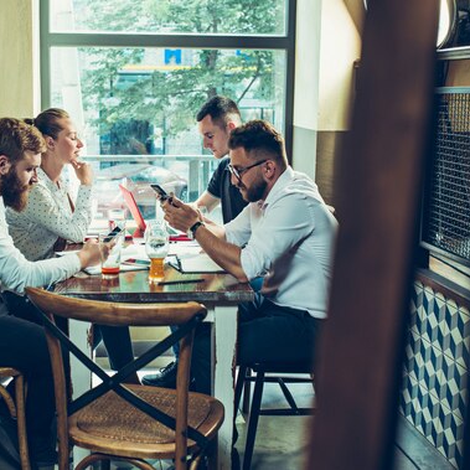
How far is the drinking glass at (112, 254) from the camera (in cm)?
303.1
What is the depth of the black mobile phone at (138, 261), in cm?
324.6
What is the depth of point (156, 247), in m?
2.967
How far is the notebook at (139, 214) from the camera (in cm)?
384.6
